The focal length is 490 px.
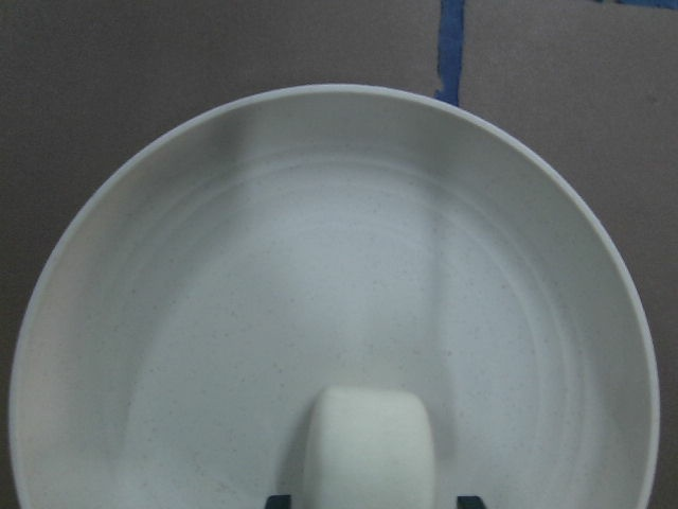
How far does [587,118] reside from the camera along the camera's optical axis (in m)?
0.189

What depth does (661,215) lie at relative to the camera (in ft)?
0.616

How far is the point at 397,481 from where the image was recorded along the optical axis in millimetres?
148

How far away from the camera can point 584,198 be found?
187 mm

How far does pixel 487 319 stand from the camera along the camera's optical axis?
0.181m

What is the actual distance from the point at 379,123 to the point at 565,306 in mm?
92

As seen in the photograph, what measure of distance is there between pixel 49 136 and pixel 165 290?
72 mm

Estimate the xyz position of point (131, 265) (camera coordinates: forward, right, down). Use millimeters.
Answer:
(171, -72, 3)

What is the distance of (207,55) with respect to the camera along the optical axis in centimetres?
18.7

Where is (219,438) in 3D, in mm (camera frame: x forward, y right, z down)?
(179, -43, 66)

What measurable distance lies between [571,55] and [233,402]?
0.604ft

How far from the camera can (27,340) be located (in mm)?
154

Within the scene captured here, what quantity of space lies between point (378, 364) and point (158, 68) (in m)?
0.138

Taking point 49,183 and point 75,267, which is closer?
point 75,267

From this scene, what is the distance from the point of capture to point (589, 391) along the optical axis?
6.82 inches

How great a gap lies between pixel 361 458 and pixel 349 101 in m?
0.113

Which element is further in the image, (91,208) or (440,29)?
(440,29)

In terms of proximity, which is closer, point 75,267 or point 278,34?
point 75,267

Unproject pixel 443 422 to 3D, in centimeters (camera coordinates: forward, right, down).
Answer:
(17.8, 3.8, 6.0)

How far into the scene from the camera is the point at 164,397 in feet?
0.582

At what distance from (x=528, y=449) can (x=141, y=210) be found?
6.31 inches
